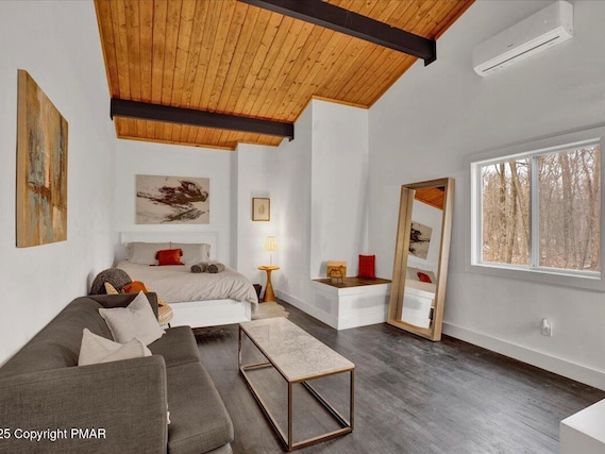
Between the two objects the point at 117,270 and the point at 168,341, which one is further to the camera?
the point at 117,270

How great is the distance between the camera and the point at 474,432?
2.03m

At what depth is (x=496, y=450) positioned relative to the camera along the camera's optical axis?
6.13 ft

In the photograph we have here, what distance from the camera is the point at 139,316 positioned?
2.42 metres

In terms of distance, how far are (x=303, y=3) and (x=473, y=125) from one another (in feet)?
7.09

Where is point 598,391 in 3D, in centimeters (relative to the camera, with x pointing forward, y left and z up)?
(247, -227, -126)

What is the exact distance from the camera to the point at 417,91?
14.1 feet

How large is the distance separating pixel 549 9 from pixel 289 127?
3.68 m

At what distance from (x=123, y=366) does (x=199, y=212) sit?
17.4ft

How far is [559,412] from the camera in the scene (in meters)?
2.22

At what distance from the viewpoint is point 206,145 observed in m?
6.40

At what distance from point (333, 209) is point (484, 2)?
2.95 m

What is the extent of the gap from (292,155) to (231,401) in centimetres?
404

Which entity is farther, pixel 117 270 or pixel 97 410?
pixel 117 270

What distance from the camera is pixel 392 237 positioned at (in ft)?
15.2

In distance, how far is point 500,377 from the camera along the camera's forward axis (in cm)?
274

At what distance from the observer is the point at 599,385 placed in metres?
2.52

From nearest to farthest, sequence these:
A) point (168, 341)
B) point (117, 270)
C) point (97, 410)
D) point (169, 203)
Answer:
point (97, 410) → point (168, 341) → point (117, 270) → point (169, 203)

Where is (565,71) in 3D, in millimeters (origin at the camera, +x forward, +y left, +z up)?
(2774, -2254, 1331)

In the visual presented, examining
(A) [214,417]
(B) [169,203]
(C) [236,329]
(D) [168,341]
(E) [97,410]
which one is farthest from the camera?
(B) [169,203]

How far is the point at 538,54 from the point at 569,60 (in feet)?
0.94

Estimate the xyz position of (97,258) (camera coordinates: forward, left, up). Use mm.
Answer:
(3673, 2243, -349)

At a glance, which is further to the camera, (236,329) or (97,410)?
(236,329)
